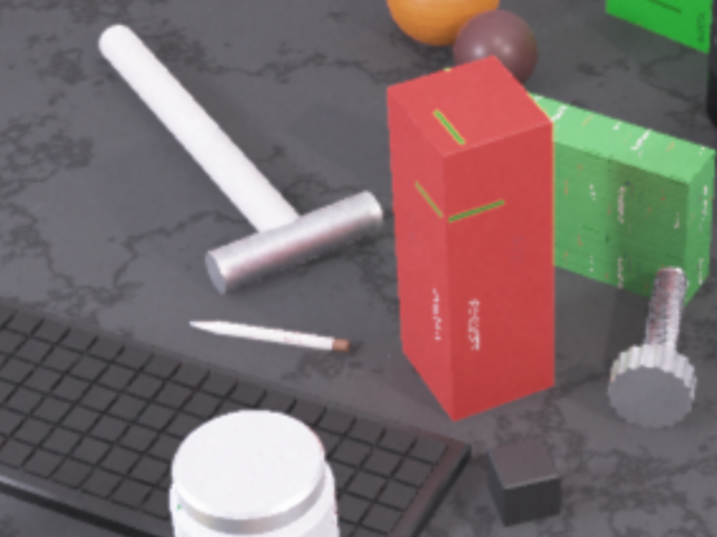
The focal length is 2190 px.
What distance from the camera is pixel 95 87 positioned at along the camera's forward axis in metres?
1.52

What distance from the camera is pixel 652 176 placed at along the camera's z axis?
125.8 centimetres

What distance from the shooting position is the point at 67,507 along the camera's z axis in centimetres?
119.8

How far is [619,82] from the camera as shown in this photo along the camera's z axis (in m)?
1.49

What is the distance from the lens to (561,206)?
51.67 inches

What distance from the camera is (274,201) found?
4.493 ft

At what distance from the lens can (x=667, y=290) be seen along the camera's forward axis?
4.174 feet
